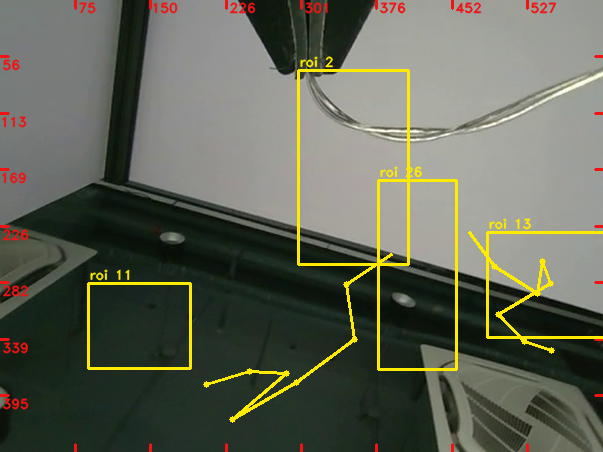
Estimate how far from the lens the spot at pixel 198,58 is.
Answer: roughly 67.1 cm
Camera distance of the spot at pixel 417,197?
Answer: roughly 69.1 cm
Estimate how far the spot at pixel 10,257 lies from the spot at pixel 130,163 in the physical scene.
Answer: roughly 221.3 cm
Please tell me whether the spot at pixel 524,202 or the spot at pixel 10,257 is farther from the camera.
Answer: the spot at pixel 10,257
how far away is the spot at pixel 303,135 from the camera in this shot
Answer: roughly 68.5 cm
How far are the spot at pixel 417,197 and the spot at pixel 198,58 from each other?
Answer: roughly 39.4 cm
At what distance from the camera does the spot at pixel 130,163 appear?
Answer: roughly 74.9 cm
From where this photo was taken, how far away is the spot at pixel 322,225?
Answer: roughly 73.1 cm
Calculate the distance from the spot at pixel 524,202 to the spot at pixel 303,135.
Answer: roughly 35.0 cm
